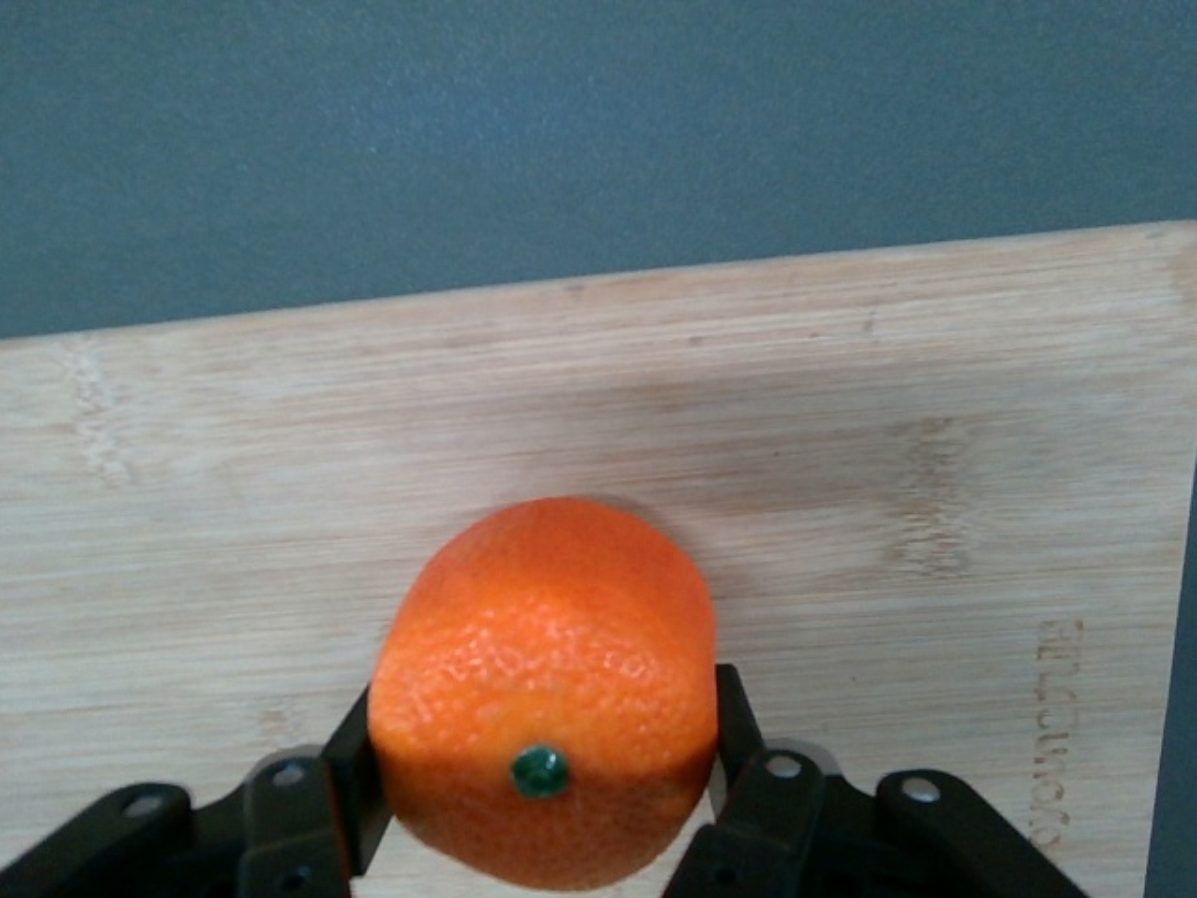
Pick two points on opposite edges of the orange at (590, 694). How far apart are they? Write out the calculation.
Real size ~ 6.0 cm
Edge pixels: (371, 694), (715, 694)
Size in pixels = 715 - 371 = 344 px
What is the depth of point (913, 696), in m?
0.17
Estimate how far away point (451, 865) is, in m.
0.19
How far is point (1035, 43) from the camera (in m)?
0.14
